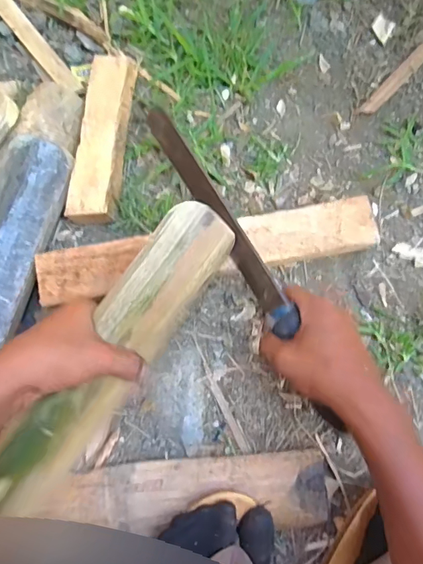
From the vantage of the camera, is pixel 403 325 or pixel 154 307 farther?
pixel 403 325

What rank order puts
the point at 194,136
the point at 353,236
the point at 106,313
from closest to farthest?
the point at 106,313, the point at 353,236, the point at 194,136

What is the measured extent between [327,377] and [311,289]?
15.2 cm

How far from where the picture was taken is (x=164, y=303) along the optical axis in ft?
1.292

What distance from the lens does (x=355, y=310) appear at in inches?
18.68

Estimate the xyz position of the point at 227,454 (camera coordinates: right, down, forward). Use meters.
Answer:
(0.016, 0.171, 0.459)

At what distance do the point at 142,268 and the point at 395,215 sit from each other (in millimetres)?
298

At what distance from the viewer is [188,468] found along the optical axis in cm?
45.0

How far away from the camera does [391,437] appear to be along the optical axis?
31.6cm

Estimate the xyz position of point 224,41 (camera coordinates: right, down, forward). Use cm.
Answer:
(1.5, -28.5, 51.2)

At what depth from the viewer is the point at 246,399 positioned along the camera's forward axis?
1.555ft

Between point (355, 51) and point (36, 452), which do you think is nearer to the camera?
point (36, 452)

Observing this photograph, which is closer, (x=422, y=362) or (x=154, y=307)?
(x=154, y=307)

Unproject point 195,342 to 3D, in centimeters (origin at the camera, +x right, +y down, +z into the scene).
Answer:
(-1.6, 6.3, 47.7)

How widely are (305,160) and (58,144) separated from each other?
275 mm

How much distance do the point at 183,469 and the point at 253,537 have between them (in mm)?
87

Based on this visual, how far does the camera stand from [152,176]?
0.497 meters

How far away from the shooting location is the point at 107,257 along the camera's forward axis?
44.7 cm

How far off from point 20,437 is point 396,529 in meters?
0.291

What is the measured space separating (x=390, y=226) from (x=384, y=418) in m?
0.250

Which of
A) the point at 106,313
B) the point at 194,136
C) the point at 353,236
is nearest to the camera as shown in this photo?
the point at 106,313

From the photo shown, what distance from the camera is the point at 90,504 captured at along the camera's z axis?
1.456 ft

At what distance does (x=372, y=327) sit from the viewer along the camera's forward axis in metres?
0.465
